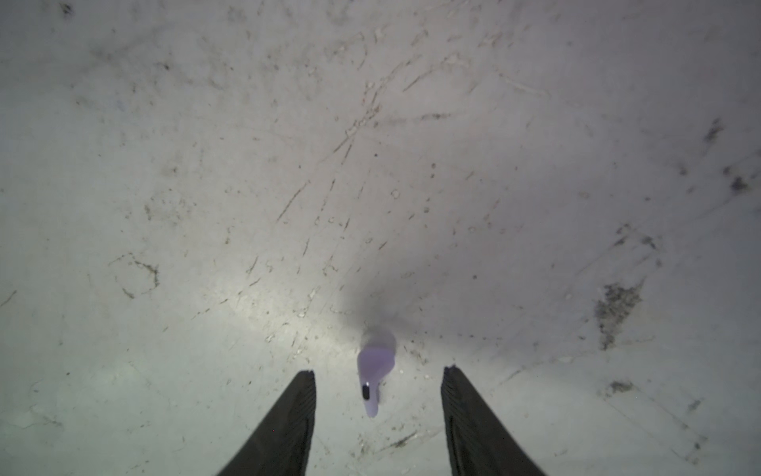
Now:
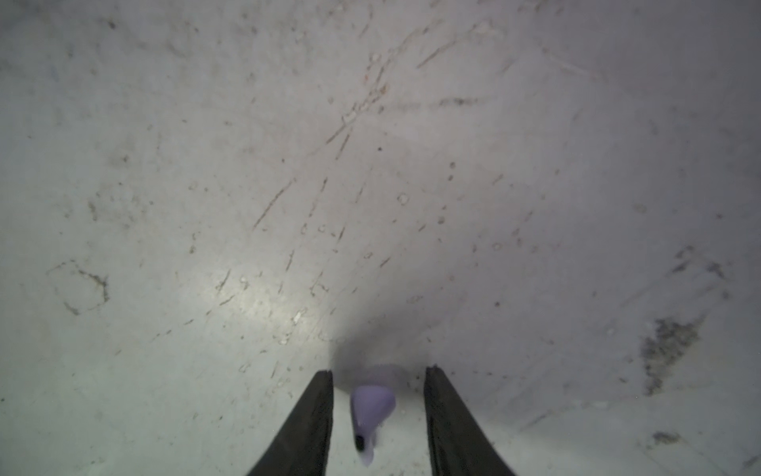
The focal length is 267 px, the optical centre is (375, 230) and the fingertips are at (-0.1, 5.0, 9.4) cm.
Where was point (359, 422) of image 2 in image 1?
[364, 381]
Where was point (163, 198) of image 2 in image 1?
[204, 200]
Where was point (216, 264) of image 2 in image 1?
[246, 252]
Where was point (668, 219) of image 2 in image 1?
[607, 202]
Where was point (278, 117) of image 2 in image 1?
[296, 133]
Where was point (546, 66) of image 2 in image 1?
[503, 86]
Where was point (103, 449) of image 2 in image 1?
[151, 413]
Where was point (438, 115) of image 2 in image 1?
[420, 127]
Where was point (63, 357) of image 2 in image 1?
[120, 335]
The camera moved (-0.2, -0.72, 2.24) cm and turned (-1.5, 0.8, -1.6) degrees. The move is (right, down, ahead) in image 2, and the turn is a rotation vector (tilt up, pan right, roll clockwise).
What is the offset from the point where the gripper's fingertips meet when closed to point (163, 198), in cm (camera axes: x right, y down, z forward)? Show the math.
Same point in image 1: (204, 200)
Lens distortion: small
Corrected for the turn = (204, 200) rotated by (1.5, -0.8, 1.6) degrees = (199, 188)
Parallax in x = 199 − 163 = 36 px
Pixels from centre = 199 − 375 = -176 px
Depth = (focal length × move right − pixels from centre × move ahead) / parallax = (267 × (-0.2) − (-176) × 2.24) / 36 = (-53.4 − (-394.24)) / 36 = 340.84 / 36 = 9.5 cm
Right of the camera = (x − centre x) × depth / focal length = (163 − 375) × 9.5 / 267 = -7.5 cm
Down from the camera = (y − centre y) × depth / focal length = (198 − 230) × 9.5 / 267 = -1.1 cm
From the fingertips = (right, down, depth) − fingertips = (-7.5, -1.1, 9.5) − (-0.1, 5.0, 9.4) = (-7.4, -6.1, 0.1) cm
Between the fingers? no
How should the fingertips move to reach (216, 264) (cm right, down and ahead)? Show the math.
Same point in image 1: (246, 252)
Lens distortion: small
Corrected for the turn = (246, 252) rotated by (1.5, -0.8, 1.6) degrees = (241, 241)
Parallax in x = 241 − 216 = 25 px
Pixels from centre = 241 − 375 = -134 px
Depth = (focal length × move right − pixels from centre × move ahead) / parallax = (267 × (-0.2) − (-134) × 2.24) / 25 = (-53.4 − (-300.16)) / 25 = 246.76 / 25 = 9.9 cm
Right of the camera = (x − centre x) × depth / focal length = (216 − 375) × 9.9 / 267 = -5.9 cm
Down from the camera = (y − centre y) × depth / focal length = (264 − 230) × 9.9 / 267 = 1.3 cm
From the fingertips = (right, down, depth) − fingertips = (-5.9, 1.3, 9.9) − (-0.1, 5.0, 9.4) = (-5.8, -3.7, 0.5) cm
Between the fingers? no
